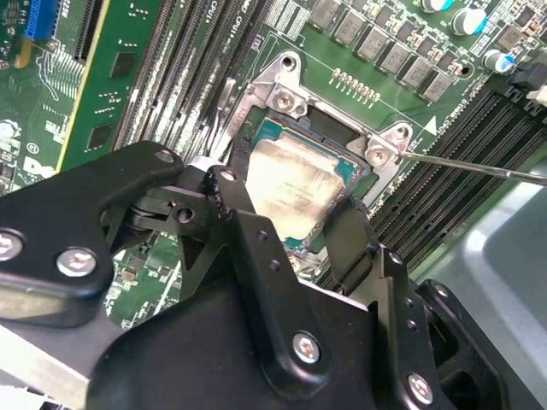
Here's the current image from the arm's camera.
**Question:** So how far away from us is point (501, 190) in this picture?
**Answer:** 158 millimeters

**Question:** Compute the depth difference, point (424, 12) minus point (198, 268).
**Answer:** 22 millimeters

**Question:** How far back from the lens is point (168, 260)?
**Answer:** 184 millimeters

**Question:** Tell me the distance from the viewpoint to point (449, 78).
**Answer:** 127 millimeters

**Question:** what depth is point (103, 67) at
**Answer:** 109 millimeters

**Question:** What distance separates point (424, 12) from point (103, 67)?
**Answer:** 113 millimeters

